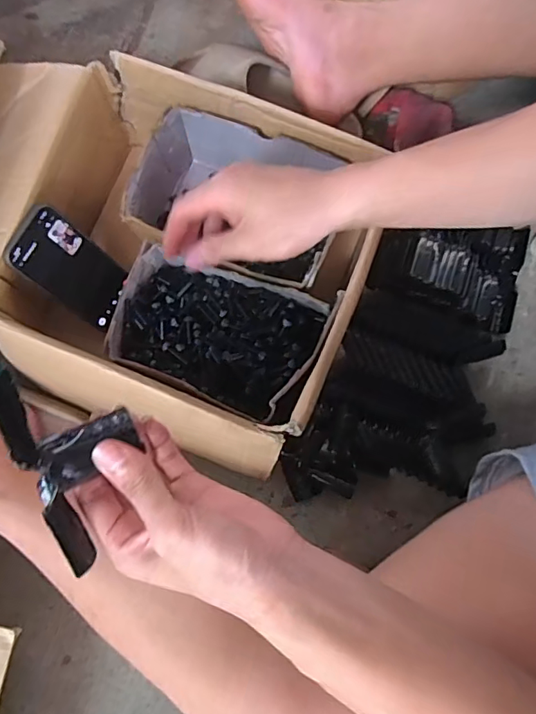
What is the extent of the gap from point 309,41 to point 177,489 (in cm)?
49.3

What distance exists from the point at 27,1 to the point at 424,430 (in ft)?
2.475

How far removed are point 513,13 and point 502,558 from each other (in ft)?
1.548

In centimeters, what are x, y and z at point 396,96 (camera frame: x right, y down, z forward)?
(15.3, -31.7, 63.2)

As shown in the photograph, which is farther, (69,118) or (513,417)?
(513,417)

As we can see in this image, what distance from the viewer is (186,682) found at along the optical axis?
36.1cm

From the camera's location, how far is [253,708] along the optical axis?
332 millimetres

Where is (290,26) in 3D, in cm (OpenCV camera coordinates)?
(2.2, -35.7, 55.5)

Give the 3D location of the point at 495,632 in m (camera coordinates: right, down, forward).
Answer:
(0.150, 0.184, 0.348)

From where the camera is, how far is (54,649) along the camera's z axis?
52.4cm

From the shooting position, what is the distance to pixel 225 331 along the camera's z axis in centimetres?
49.8

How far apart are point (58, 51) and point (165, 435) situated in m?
0.611

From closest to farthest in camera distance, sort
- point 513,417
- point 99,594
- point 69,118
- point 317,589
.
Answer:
1. point 317,589
2. point 99,594
3. point 69,118
4. point 513,417

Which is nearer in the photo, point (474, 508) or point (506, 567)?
point (506, 567)

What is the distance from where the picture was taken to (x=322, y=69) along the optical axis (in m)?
0.557

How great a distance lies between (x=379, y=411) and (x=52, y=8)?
2.230ft

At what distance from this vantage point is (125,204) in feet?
1.658

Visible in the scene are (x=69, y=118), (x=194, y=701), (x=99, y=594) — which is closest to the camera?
(x=194, y=701)

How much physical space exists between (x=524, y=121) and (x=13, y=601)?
63.5 centimetres

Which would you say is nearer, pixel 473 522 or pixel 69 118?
pixel 473 522

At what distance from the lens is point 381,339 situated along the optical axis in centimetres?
56.1

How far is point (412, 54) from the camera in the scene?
52.1 centimetres

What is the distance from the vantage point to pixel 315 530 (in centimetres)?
54.8
